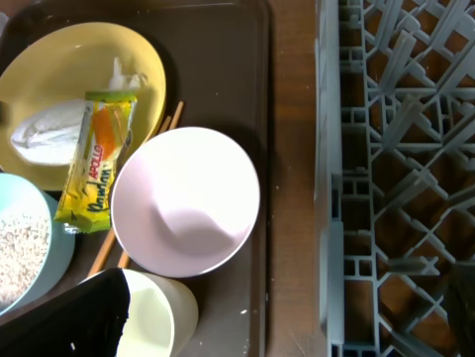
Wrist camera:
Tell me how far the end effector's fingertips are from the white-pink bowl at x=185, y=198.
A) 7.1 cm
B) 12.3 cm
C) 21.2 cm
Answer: C
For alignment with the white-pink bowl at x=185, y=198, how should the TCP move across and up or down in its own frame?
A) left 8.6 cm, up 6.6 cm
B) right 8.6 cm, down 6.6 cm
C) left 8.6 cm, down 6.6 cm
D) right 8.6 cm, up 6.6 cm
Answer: C
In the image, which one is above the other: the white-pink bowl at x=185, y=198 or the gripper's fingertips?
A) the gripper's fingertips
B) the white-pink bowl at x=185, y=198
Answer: B
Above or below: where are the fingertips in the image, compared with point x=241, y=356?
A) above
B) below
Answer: A
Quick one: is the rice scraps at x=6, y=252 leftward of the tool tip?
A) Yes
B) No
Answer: A
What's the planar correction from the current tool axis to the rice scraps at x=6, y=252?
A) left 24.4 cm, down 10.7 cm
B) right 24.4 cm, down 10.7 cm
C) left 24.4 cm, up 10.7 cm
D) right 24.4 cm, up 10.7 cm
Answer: A
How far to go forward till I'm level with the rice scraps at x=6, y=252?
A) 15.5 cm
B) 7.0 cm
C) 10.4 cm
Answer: A
